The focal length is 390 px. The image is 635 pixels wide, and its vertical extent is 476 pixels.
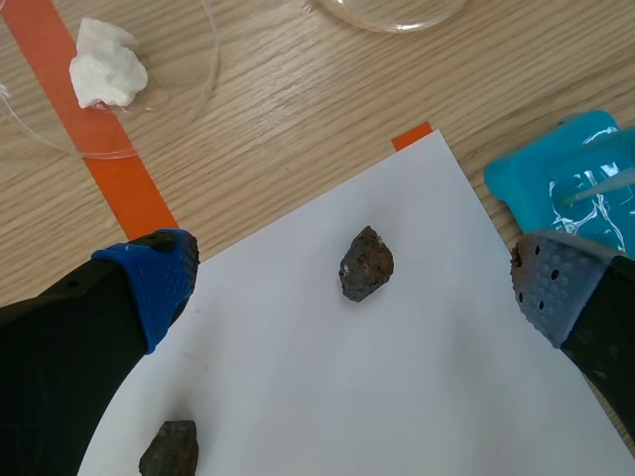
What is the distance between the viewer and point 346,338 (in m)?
0.162

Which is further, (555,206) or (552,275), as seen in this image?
(555,206)

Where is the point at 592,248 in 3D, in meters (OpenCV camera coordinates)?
(0.057, 0.001, 0.080)

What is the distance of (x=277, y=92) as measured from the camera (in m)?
0.167

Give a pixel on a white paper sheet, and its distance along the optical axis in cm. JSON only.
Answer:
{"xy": [417, 398], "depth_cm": 16.3}

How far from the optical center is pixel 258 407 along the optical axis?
0.157 m

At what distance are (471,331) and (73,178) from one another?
177mm

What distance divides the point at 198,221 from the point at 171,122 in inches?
1.71

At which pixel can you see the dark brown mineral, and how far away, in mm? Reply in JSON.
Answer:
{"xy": [366, 262], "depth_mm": 139}

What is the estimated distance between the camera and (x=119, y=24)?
0.535ft

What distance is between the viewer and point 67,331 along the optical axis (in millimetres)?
68

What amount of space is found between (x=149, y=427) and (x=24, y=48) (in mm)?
163

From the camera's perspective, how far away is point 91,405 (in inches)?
2.98

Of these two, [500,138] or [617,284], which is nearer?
[617,284]

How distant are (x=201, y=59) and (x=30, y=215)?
95 mm

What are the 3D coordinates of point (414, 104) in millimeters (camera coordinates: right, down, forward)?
(41, -62, 173)

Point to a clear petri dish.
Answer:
(169, 110)

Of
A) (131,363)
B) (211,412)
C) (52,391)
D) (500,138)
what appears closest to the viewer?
(52,391)

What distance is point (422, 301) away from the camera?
166mm

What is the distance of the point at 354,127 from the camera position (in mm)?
169
